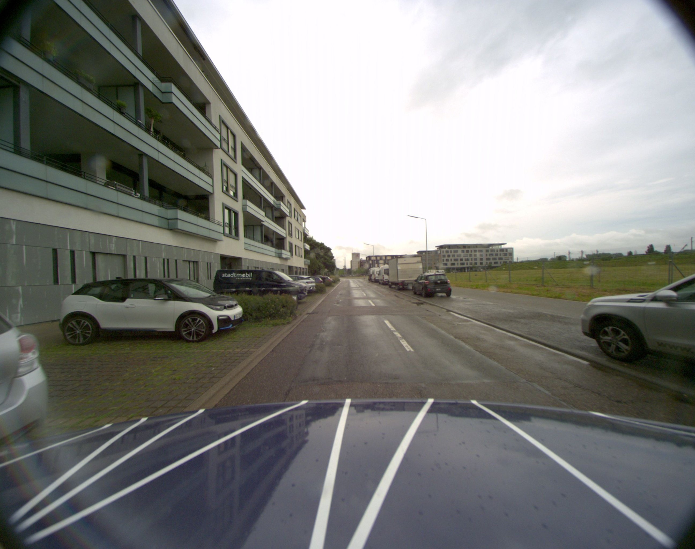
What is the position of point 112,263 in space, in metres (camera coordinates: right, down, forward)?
(-10.19, -0.58, 10.52)

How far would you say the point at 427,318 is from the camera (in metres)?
8.82

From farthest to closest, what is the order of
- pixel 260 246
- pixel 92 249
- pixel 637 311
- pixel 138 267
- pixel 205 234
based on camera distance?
pixel 260 246 → pixel 205 234 → pixel 138 267 → pixel 92 249 → pixel 637 311

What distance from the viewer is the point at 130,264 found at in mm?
11191

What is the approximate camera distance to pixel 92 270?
970 cm

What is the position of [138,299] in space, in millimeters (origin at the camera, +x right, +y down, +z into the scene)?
(-5332, 563, 6196)

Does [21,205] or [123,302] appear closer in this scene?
[123,302]

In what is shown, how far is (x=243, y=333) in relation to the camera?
23.9 ft

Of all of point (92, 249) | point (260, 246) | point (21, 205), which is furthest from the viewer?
point (260, 246)

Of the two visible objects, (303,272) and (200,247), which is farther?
(303,272)

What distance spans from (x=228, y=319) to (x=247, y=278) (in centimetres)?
722

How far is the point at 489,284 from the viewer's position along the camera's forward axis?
19699mm

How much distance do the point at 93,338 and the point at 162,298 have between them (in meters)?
1.69

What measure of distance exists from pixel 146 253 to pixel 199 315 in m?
9.29

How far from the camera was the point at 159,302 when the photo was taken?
684 cm

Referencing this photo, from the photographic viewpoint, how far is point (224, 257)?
69.3ft

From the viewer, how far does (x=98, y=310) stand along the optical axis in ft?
18.6

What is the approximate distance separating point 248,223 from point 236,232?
6947 millimetres

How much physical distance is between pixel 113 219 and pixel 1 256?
151 inches

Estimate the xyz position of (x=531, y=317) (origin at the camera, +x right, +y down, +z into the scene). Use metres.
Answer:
(5.88, 1.31, 7.87)

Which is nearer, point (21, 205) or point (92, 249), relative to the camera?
point (21, 205)

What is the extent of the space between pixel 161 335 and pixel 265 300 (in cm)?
320

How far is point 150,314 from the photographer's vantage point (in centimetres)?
573
